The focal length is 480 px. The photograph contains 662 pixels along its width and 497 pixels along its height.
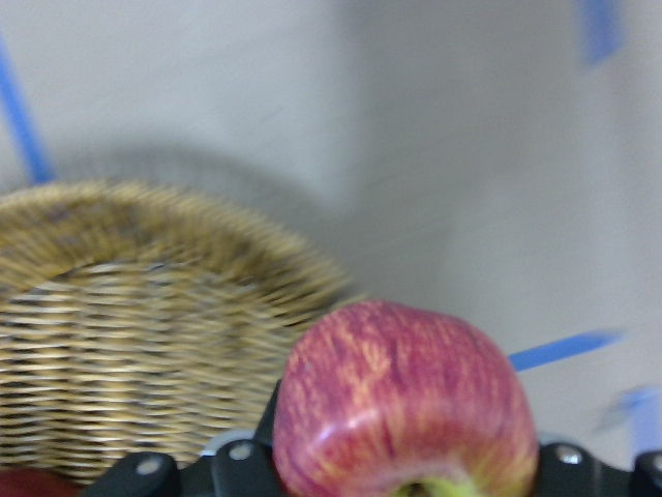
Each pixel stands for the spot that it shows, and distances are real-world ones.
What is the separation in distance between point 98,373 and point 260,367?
70mm

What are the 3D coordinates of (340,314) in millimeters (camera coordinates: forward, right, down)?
(111, 1, 15)

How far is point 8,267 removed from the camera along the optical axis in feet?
0.615

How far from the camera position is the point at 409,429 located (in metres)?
0.088

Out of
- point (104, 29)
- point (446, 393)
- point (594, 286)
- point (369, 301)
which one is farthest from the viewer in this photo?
point (594, 286)

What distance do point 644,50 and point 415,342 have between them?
0.592 ft

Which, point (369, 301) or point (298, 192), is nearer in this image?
point (369, 301)

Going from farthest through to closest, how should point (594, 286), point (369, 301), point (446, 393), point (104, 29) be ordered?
point (594, 286) → point (104, 29) → point (369, 301) → point (446, 393)

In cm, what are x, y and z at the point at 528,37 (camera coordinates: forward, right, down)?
(19.6, 7.9, -8.6)

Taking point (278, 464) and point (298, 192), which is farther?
point (298, 192)

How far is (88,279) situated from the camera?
0.651 ft

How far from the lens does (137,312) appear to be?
0.205 metres

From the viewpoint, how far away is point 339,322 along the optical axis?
0.107 metres

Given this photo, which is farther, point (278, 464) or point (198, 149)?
point (198, 149)

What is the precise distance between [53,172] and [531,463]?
0.201 metres

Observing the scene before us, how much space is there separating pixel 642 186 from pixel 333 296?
14.5 centimetres

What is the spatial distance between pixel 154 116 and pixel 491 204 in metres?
0.147

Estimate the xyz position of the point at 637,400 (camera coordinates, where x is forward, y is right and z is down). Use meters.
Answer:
(0.229, 0.145, 0.073)

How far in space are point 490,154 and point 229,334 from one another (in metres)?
0.137

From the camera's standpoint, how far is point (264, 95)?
0.197m

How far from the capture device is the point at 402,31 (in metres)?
0.194

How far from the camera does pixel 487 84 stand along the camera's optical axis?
200mm

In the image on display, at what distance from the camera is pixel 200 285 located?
0.202m
